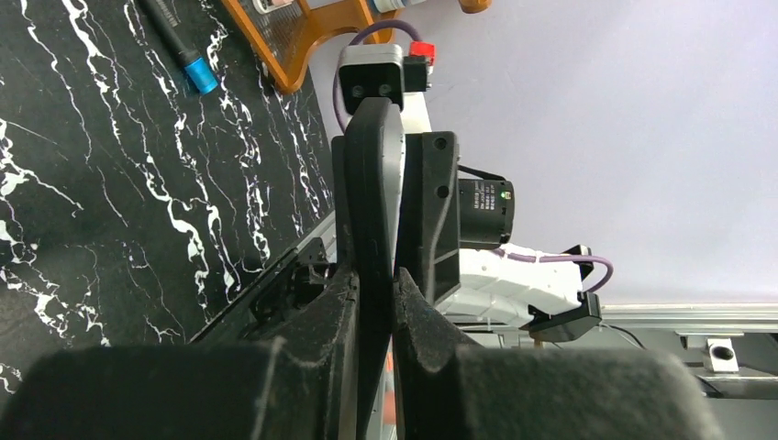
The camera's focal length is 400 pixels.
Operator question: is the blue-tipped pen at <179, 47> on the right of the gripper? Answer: No.
